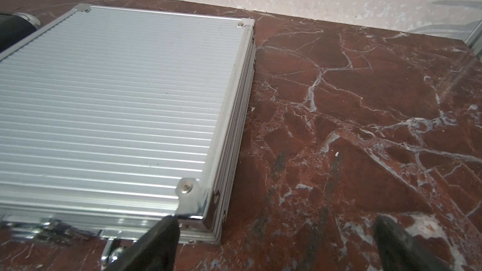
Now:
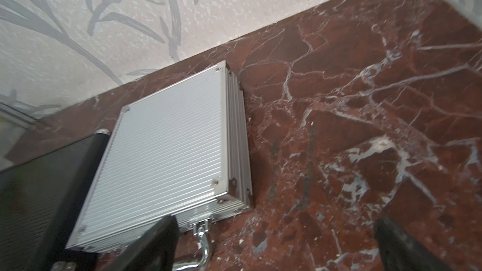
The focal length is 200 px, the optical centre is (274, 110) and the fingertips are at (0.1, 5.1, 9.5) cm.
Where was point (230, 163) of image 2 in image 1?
[221, 165]
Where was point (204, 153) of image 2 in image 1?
[182, 125]
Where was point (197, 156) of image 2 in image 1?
[168, 124]
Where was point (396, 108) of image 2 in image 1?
[449, 185]
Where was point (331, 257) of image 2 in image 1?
out of view
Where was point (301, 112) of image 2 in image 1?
[325, 133]
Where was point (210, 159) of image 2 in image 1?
[188, 141]
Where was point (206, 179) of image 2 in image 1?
[169, 174]
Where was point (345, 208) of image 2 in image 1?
out of view
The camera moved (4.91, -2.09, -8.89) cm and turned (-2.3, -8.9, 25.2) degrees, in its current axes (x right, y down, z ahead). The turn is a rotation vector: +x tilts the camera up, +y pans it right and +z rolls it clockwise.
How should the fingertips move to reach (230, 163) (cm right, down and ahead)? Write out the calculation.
Same point in image 1: (221, 165)
Lens distortion: small
With the camera's turn undone = (221, 165) rotated by (2.3, 8.9, -25.2) degrees = (278, 166)
Shift in x = 278 - 230 = 48 px
Pixels from centre = 278 - 274 = 4 px
Depth = (focal length * move right - pixels from centre * move ahead) / shift = (200 * 4.91 - 4 * (-8.89)) / 48 = (982 - (-35.56)) / 48 = 1017.56 / 48 = 21.2 cm
Right of the camera: about -4.6 cm
Down from the camera: about 5.3 cm
From the fingertips = (right, down, depth) - fingertips = (-4.6, 5.3, 21.2) - (0.1, 5.1, 9.5) = (-4.7, 0.2, 11.7) cm
Between the fingers? no
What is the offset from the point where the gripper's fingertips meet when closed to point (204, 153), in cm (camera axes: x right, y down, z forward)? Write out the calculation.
Same point in image 1: (182, 125)
Lens distortion: small
With the camera's turn undone = (182, 125) rotated by (2.3, 8.9, -25.2) degrees = (229, 146)
Shift in x = 229 - 204 = 25 px
Pixels from centre = 229 - 274 = -45 px
Depth = (focal length * move right - pixels from centre * move ahead) / shift = (200 * 4.91 - (-45) * (-8.89)) / 25 = (982 - 400.05) / 25 = 581.95 / 25 = 23.3 cm
Right of the camera: about -8.1 cm
Down from the camera: about 4.6 cm
From the fingertips = (right, down, depth) - fingertips = (-8.1, 4.6, 23.3) - (0.1, 5.1, 9.5) = (-8.2, -0.5, 13.8) cm
Between the fingers? no
